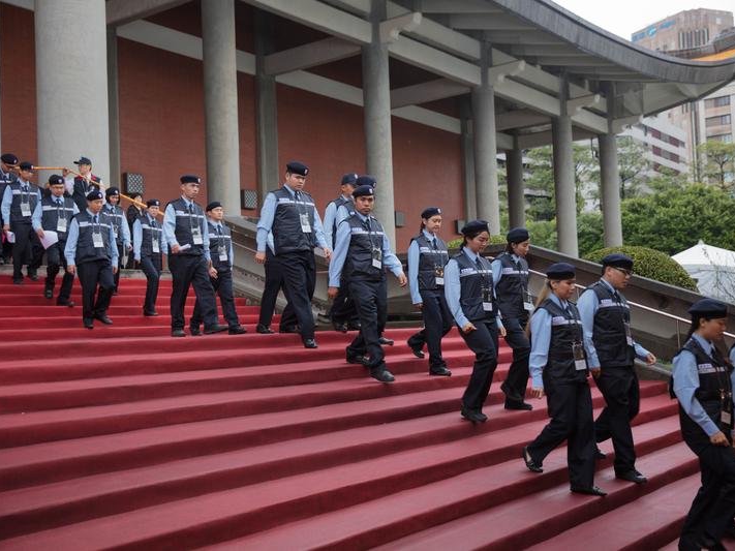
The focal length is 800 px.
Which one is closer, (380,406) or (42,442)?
(42,442)

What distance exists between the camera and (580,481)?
6156 mm

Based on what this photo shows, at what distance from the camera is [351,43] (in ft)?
64.6

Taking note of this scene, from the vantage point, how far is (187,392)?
687cm

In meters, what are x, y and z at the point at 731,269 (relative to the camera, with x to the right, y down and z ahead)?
(8.29, -0.14, 18.23)

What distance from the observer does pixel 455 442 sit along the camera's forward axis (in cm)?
700

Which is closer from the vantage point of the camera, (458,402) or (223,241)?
(458,402)

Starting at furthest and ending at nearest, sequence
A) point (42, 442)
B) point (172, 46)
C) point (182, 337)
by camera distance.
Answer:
point (172, 46) > point (182, 337) > point (42, 442)

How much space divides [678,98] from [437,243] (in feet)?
81.6

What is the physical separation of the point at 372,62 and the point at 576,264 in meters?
9.03

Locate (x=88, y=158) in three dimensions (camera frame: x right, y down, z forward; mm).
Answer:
(-4149, -1737, 12020)

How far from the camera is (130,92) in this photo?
1818cm

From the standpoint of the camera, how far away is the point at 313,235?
29.6 ft

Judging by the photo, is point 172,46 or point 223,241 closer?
point 223,241

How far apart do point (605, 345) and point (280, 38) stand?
17.4 meters

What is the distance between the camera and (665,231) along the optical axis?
41502 millimetres

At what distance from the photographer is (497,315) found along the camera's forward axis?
7657 mm

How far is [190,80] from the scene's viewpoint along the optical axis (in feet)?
64.4

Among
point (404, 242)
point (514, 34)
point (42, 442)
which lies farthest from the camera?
point (404, 242)

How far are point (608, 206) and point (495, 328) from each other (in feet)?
76.5

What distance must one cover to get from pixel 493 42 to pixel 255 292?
45.7ft

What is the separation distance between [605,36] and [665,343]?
558 inches

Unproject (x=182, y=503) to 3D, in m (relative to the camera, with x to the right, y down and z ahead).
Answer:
(-1.15, 1.42, 5.01)
